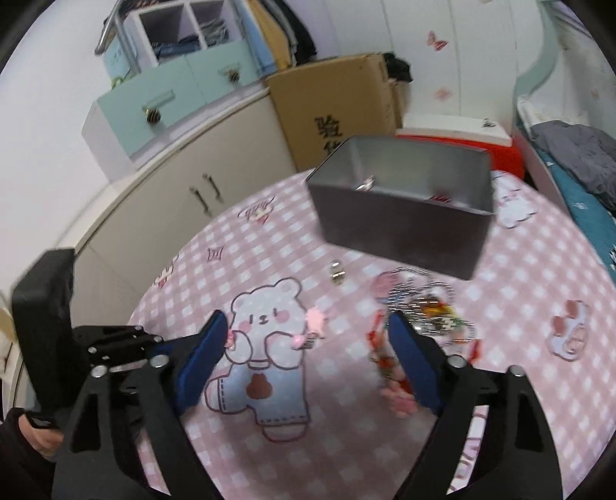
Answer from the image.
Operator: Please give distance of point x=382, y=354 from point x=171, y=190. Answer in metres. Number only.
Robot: 0.682
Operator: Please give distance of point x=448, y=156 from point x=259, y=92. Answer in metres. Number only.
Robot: 0.985
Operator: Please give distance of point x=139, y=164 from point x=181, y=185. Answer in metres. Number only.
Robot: 0.173
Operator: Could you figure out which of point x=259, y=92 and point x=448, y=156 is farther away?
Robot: point x=259, y=92
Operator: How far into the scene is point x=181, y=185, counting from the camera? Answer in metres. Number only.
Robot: 0.622
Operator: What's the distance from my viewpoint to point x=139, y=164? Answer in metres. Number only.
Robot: 0.576
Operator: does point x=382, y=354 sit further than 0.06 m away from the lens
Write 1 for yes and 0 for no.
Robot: 1
